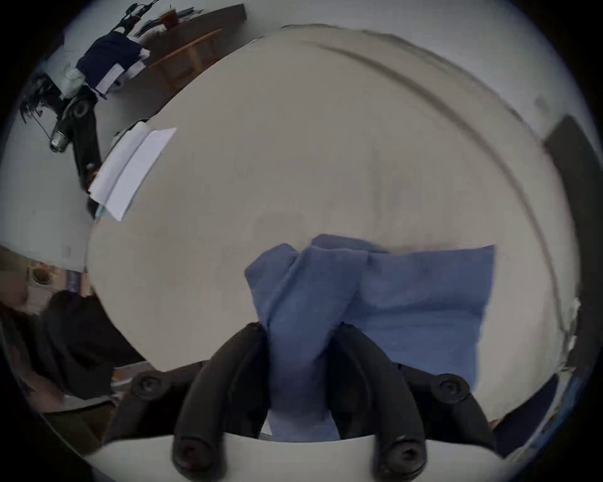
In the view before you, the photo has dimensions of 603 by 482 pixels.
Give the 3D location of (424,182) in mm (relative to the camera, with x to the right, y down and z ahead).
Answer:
(153, -74, 181)

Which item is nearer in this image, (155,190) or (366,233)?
(366,233)

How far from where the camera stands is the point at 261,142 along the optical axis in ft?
0.699

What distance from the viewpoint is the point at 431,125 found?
209 millimetres

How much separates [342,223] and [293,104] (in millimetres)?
218

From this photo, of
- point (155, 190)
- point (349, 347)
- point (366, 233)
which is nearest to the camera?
point (349, 347)

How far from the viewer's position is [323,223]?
0.581 feet

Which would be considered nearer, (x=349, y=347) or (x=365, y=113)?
(x=349, y=347)

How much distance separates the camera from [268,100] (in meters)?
0.242

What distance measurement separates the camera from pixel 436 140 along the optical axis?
0.199 metres

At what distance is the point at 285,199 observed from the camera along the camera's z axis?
0.187 m

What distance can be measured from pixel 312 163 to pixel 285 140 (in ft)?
0.179

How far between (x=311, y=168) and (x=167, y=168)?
0.234 meters

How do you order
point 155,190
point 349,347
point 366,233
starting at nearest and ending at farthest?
point 349,347
point 366,233
point 155,190

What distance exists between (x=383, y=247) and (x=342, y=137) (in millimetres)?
150

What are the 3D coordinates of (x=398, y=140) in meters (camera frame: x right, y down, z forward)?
(0.136, -0.143, 0.201)

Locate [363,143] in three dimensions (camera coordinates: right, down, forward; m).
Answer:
(0.080, -0.128, 0.202)

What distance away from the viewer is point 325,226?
0.579 feet

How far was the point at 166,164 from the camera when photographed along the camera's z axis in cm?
22.4

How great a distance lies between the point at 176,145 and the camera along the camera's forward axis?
235 mm

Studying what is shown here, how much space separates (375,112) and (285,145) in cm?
16.0

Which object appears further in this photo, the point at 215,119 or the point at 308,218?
the point at 215,119

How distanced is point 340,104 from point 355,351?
314 millimetres
